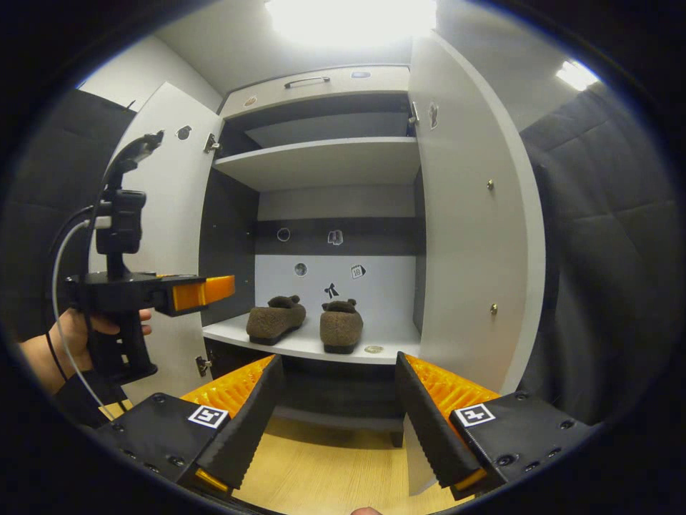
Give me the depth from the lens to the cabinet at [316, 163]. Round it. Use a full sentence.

The camera is separated from the cabinet at [316, 163] by 51 centimeters.

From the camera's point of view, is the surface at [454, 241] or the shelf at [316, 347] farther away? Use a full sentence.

Of the two, the shelf at [316, 347] and the surface at [454, 241], the farther is the shelf at [316, 347].

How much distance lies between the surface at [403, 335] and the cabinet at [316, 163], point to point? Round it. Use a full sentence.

The vector from the surface at [403, 335] to the cabinet at [316, 163] has a length of 50 centimeters.

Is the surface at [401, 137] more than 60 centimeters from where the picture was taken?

no

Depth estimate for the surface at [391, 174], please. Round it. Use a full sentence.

The distance from the camera to the surface at [391, 174] is 57 centimeters.

